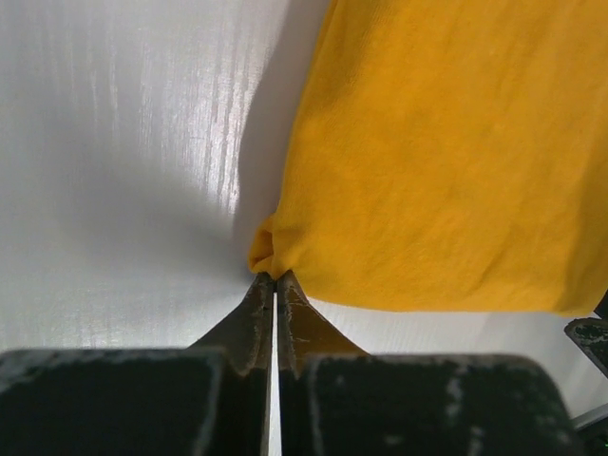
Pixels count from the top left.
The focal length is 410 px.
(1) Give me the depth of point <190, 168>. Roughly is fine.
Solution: ~5 in
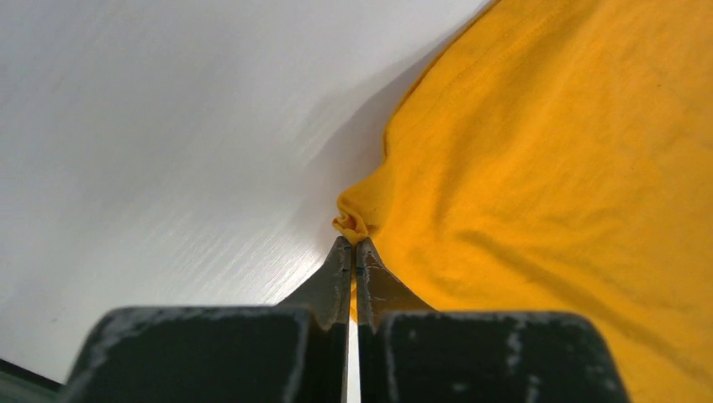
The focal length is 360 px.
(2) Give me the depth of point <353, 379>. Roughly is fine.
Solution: ~4 in
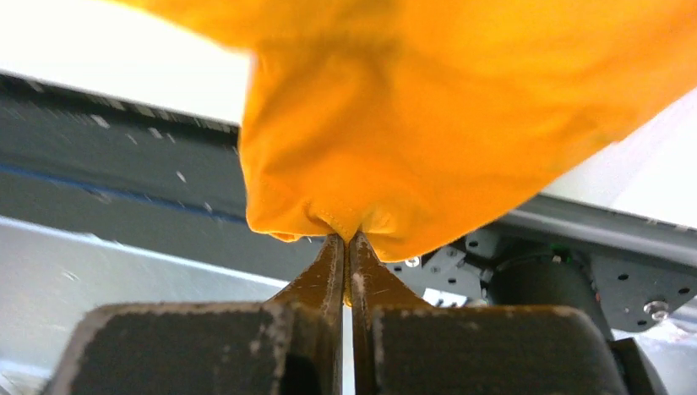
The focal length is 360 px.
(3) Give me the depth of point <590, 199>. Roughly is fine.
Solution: ~8 in
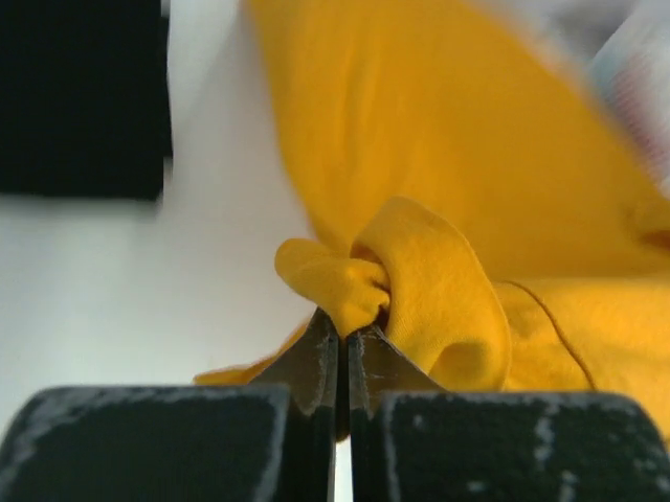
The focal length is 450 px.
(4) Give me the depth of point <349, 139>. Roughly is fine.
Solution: ~16 in
